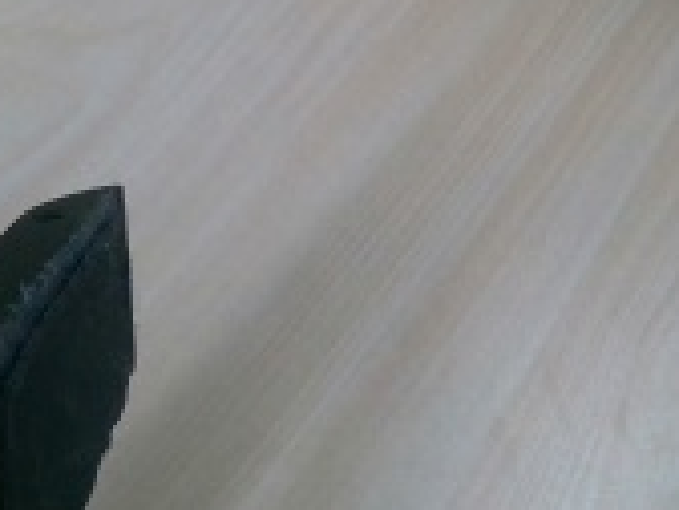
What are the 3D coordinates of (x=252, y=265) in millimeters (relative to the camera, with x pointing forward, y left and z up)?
(207, 20, -2)

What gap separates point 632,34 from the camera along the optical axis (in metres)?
0.26

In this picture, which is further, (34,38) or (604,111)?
(604,111)

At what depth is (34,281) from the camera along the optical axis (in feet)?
0.26

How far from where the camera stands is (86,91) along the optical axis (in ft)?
0.70

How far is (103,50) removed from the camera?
219 millimetres

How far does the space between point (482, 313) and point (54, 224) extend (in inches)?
5.60

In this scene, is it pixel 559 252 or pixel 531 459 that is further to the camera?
pixel 559 252

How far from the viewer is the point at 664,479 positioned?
20.9cm

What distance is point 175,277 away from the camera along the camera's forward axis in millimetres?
201

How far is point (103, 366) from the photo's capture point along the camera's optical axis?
8.9 centimetres

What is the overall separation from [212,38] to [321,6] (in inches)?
1.31

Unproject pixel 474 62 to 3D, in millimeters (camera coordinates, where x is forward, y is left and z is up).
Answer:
(245, -38, 54)

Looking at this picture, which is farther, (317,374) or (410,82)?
(410,82)

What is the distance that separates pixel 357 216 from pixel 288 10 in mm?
64

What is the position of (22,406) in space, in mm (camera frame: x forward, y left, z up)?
(72, 26, -12)

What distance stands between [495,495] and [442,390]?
0.03 metres

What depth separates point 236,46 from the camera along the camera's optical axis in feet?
0.75

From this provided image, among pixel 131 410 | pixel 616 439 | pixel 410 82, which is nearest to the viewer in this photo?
pixel 131 410

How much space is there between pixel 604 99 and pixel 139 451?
16.0 cm

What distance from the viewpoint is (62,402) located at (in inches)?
3.15

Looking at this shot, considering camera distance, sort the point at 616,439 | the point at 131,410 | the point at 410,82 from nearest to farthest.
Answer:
1. the point at 131,410
2. the point at 616,439
3. the point at 410,82
